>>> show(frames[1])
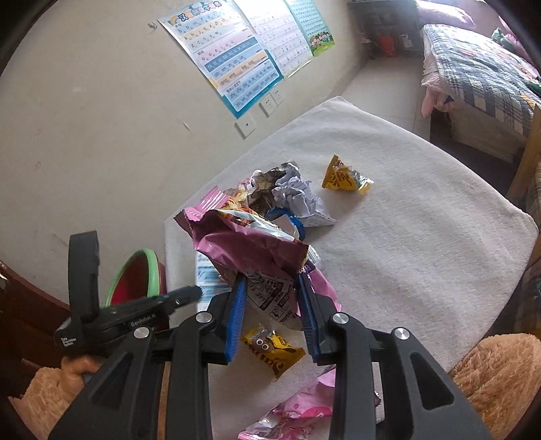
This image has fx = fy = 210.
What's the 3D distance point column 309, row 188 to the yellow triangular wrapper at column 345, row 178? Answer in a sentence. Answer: The straight-line distance between point column 309, row 188 and the yellow triangular wrapper at column 345, row 178 is 5.2 cm.
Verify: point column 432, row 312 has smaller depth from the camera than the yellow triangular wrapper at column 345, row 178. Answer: Yes
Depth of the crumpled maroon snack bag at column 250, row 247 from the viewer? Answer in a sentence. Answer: Measured from the camera, the crumpled maroon snack bag at column 250, row 247 is 11.8 cm away.
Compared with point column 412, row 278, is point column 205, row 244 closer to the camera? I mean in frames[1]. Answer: Yes
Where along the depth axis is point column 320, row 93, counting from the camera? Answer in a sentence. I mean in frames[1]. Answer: The range from the camera to point column 320, row 93 is 112.5 cm.
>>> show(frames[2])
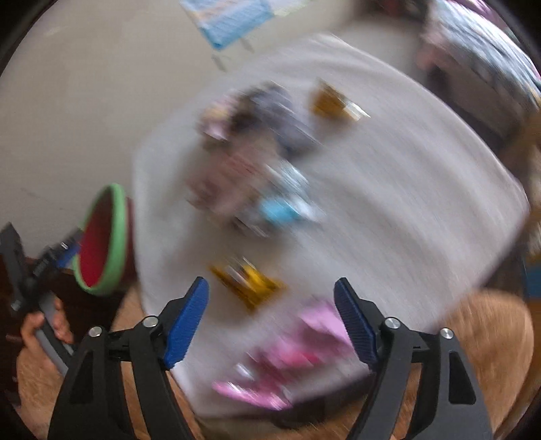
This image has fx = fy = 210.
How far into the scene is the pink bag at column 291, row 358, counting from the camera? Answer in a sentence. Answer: In camera coordinates, the pink bag at column 291, row 358 has a depth of 17.7 cm.
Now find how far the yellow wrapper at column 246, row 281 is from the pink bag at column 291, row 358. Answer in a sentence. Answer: The estimated distance from the yellow wrapper at column 246, row 281 to the pink bag at column 291, row 358 is 9.2 cm.
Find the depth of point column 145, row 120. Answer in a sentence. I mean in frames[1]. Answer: The distance from the camera to point column 145, row 120 is 53.9 cm.
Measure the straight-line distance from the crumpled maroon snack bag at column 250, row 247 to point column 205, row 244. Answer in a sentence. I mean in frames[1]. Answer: The Euclidean distance from the crumpled maroon snack bag at column 250, row 247 to point column 205, row 244 measures 2.8 cm.
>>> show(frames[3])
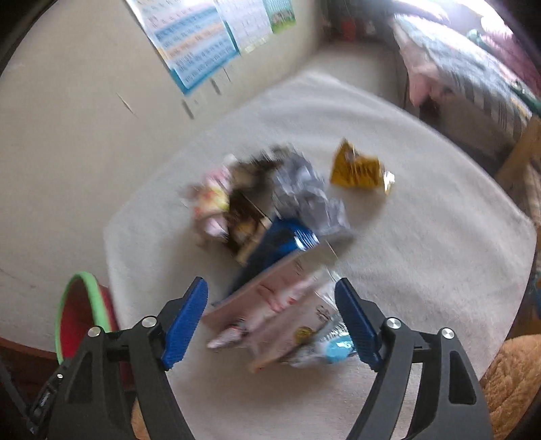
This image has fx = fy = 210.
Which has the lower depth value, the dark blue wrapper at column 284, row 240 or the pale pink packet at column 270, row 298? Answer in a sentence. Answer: Comparing the dark blue wrapper at column 284, row 240 and the pale pink packet at column 270, row 298, the smaller distance from the camera belongs to the pale pink packet.
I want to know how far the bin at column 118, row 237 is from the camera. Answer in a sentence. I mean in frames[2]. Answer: The bin at column 118, row 237 sits 29.0 cm from the camera.
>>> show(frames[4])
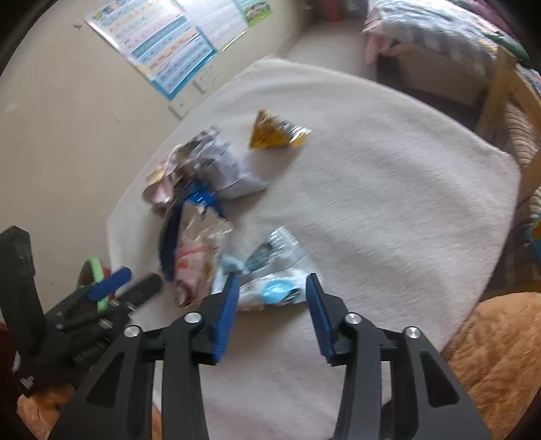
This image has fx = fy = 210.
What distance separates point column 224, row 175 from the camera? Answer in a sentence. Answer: Relative to the camera, point column 224, row 175 sits at a depth of 20.7 cm.
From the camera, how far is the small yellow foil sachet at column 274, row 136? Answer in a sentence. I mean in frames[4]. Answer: The camera's distance to the small yellow foil sachet at column 274, row 136 comes out to 21.8 cm.
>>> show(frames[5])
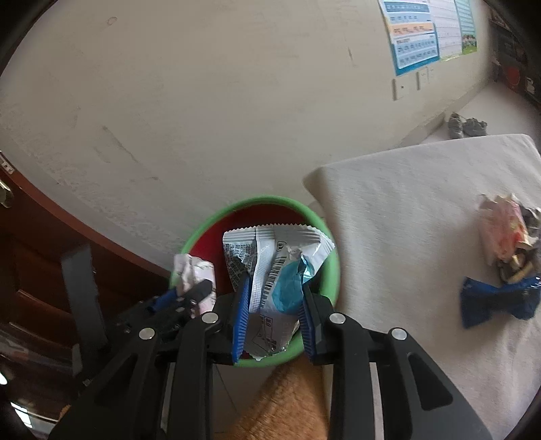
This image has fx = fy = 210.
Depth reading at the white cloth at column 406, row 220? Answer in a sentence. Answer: The estimated depth of the white cloth at column 406, row 220 from the camera is 22.7 cm.
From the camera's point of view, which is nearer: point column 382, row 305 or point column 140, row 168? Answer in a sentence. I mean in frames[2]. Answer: Of point column 382, row 305 and point column 140, row 168, the lower depth value goes to point column 382, row 305.
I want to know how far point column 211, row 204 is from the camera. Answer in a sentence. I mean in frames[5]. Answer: In camera coordinates, point column 211, row 204 has a depth of 56.1 cm.
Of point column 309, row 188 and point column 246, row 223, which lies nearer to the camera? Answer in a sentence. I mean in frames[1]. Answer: Of point column 309, row 188 and point column 246, row 223, the lower depth value goes to point column 246, row 223.
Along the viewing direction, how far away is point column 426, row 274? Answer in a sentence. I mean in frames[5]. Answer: The camera's distance to point column 426, row 274 comes out to 18.7 cm.
